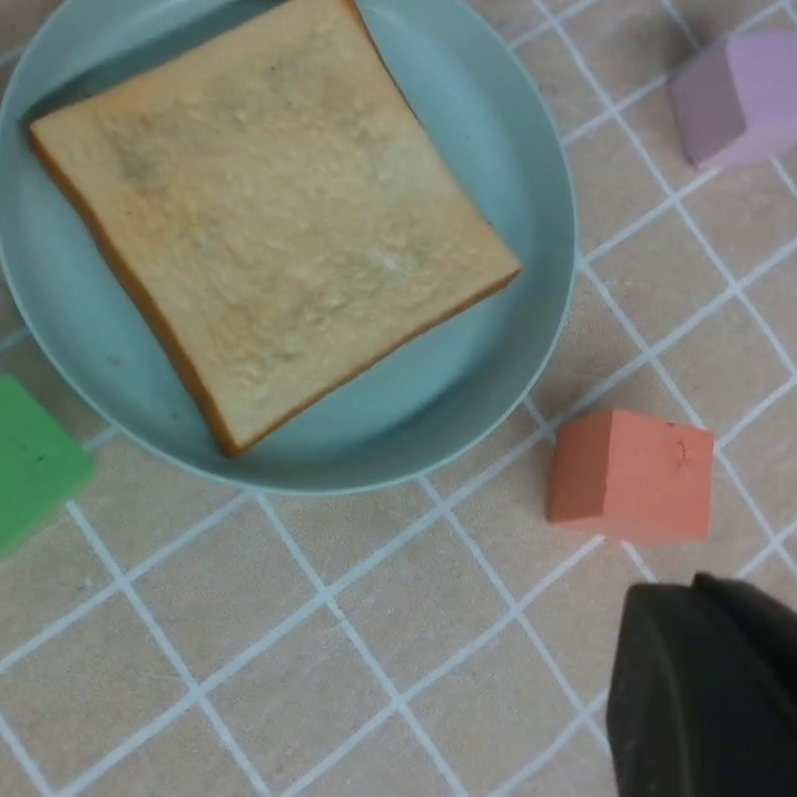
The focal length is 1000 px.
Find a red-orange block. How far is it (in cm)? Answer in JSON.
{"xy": [630, 489], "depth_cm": 30.6}
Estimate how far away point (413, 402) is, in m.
0.33
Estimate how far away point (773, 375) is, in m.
0.37
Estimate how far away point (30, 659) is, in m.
0.29
